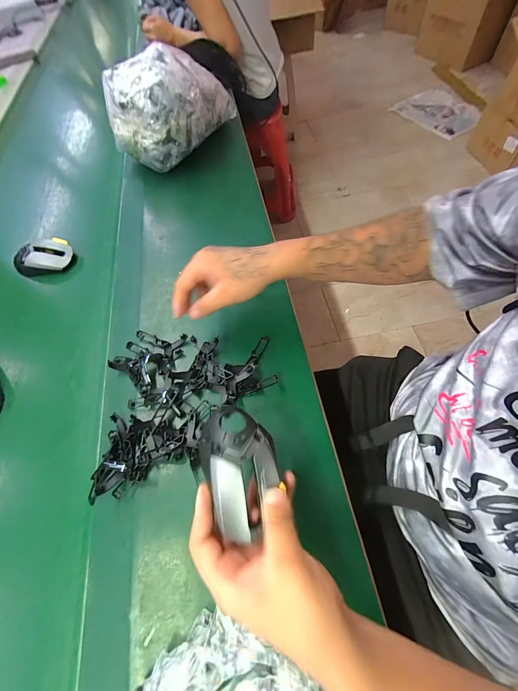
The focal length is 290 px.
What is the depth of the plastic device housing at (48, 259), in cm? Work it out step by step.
Edges: (13, 263), (75, 254)
Actual span ≈ 11.6 cm
Span in pixels = sqrt((75 - 13)^2 + (263 - 254)^2) = 63 px
Distance from the camera = focal length * actual span / span in pixels = 290 * 11.6 / 63 = 53.4 cm
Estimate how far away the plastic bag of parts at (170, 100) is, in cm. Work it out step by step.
Edges: (117, 149), (210, 72)
Actual span ≈ 26.6 cm
Span in pixels = sqrt((210 - 117)^2 + (149 - 72)^2) = 121 px
Distance from the camera = focal length * actual span / span in pixels = 290 * 26.6 / 121 = 63.8 cm
